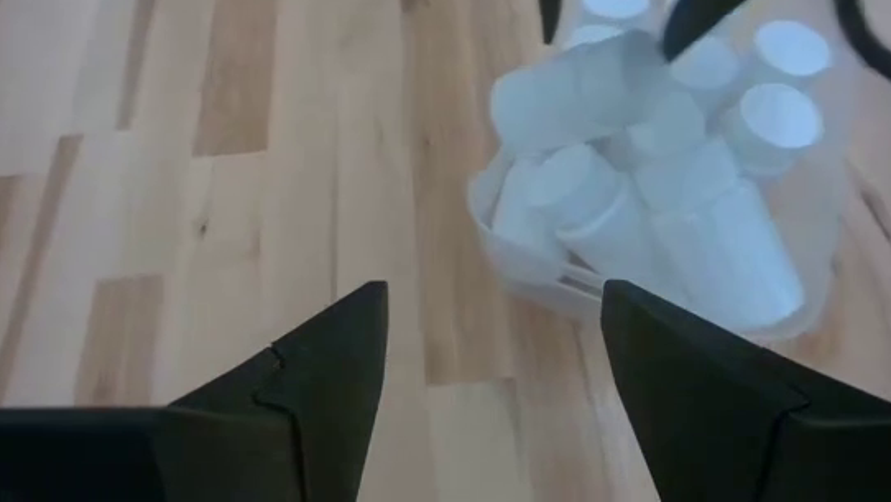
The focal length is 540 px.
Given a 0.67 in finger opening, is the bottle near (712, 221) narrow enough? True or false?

false

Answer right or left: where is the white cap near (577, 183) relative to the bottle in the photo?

left

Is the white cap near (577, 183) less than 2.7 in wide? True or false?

true

